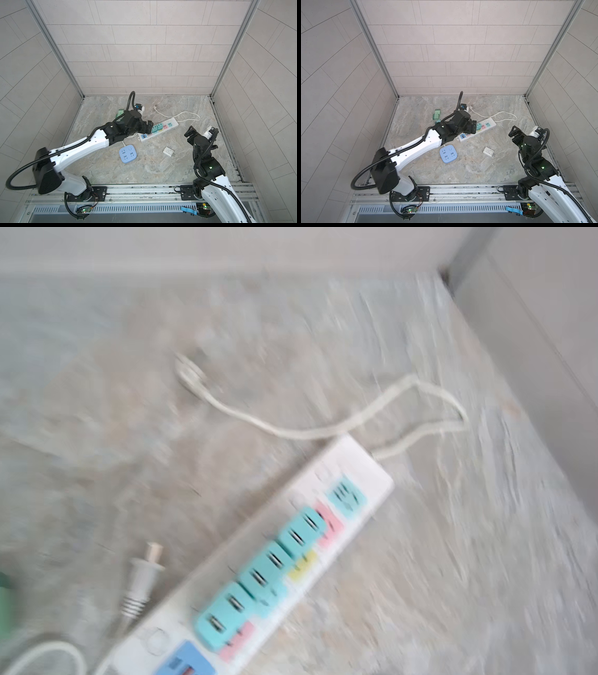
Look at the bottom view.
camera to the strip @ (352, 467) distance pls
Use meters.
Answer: 0.374 m.
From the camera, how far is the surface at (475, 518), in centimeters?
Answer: 42.8 cm.
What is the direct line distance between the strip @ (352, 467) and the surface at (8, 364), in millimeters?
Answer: 349 mm.
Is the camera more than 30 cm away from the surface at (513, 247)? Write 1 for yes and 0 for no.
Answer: 1
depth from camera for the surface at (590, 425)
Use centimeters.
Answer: 53.5 cm.
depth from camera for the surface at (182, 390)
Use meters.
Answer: 0.390 m.
